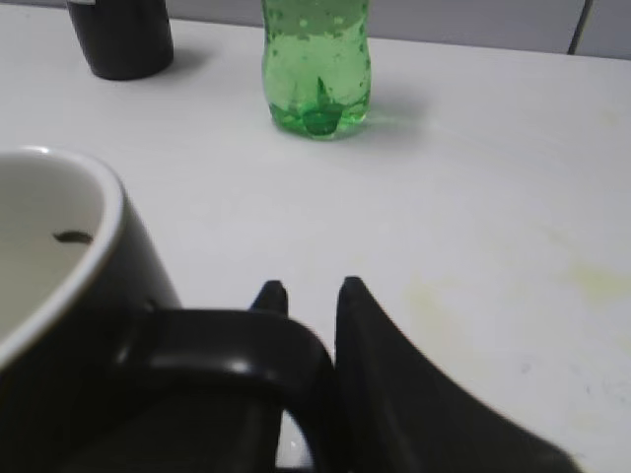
Question: Where in the image can you see the handle?
Answer: (236, 364)

